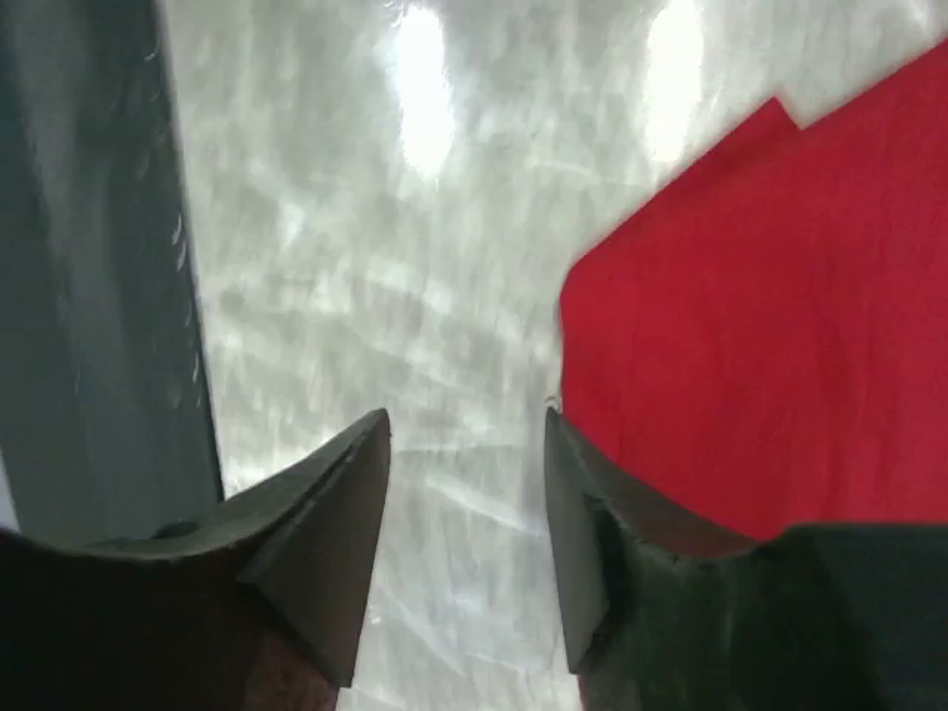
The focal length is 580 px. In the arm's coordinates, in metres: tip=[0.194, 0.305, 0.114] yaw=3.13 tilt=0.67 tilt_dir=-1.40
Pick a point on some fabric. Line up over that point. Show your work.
Fabric: pixel (756, 329)
Going straight down, the gripper lands at: (509, 345)
Error right in the picture ≈ 0.098 m
Error up in the picture ≈ 0.010 m
Picture right, in the arm's axes = (cos(yaw), sin(yaw)) = (cos(3.13), sin(3.13)) = (-1.000, 0.012)
Picture up, in the arm's axes = (-sin(yaw), cos(yaw)) = (-0.012, -1.000)
Move = error right * picture right + error up * picture up = 0.098 * (-1.000, 0.012) + 0.010 * (-0.012, -1.000) = (-0.098, -0.009) m
Goal = tip + move = (0.194, 0.305) + (-0.098, -0.009) = (0.096, 0.296) m
Length of the move = sqrt((-0.098)^2 + (-0.009)^2) = 0.098 m
Already lined up (within 0.02 m)? 0.098 >= 0.02, so no
